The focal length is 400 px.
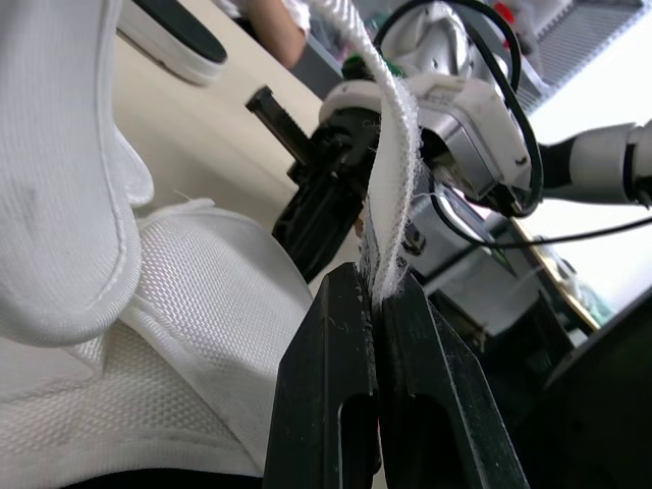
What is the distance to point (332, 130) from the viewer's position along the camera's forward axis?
0.207 meters

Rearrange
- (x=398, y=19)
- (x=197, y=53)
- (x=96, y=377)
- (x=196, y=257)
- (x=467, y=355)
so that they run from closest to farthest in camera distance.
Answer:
(x=467, y=355)
(x=96, y=377)
(x=196, y=257)
(x=398, y=19)
(x=197, y=53)

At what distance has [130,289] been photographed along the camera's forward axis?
0.090 meters

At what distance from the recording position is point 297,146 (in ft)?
0.667

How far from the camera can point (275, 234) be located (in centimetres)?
19.5

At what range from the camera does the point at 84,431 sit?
7.9 centimetres

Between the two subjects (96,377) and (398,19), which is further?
(398,19)

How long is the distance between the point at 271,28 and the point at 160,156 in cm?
77.6

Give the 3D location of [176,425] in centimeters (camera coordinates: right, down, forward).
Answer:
(-3.2, 3.8, 8.5)

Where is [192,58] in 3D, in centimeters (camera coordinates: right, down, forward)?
(-10.8, -15.1, 31.7)

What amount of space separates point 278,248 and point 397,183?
3.86 inches

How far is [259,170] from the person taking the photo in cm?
31.9

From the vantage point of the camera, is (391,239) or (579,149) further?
(579,149)

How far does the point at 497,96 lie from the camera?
0.148 meters

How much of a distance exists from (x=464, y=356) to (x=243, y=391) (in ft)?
0.182

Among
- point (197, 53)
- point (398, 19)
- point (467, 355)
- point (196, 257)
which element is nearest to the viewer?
point (467, 355)

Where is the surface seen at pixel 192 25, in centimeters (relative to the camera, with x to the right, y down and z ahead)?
(-11.7, -19.1, 34.1)

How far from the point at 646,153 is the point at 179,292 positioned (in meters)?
0.349

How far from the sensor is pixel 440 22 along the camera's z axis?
0.221m

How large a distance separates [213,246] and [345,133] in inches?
4.07

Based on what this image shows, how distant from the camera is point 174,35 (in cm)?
30.6

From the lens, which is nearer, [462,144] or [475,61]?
[462,144]
